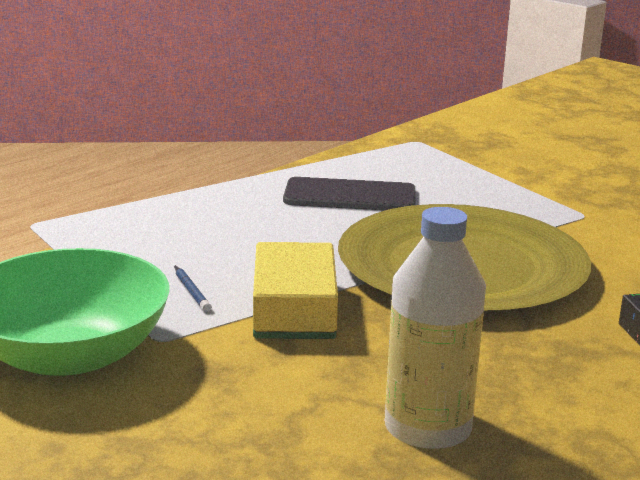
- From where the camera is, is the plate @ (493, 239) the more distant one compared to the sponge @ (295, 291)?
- yes
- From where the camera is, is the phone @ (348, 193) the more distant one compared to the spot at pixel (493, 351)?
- yes
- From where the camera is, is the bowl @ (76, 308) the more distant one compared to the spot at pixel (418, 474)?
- yes
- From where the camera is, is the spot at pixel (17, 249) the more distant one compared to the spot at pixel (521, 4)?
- no
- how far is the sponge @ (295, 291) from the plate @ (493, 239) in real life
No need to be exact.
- approximately 28cm
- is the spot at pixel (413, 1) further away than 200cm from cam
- yes
